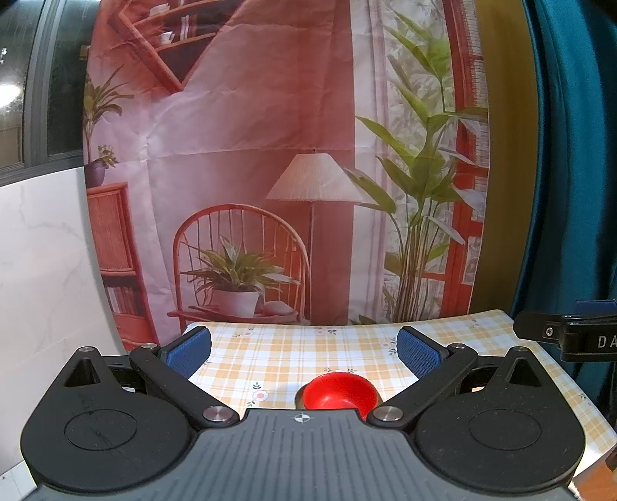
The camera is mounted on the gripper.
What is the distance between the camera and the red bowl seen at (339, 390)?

Around 43.0 cm.

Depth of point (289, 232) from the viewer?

I'd estimate 69.5 cm.

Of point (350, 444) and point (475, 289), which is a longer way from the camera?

It's point (475, 289).

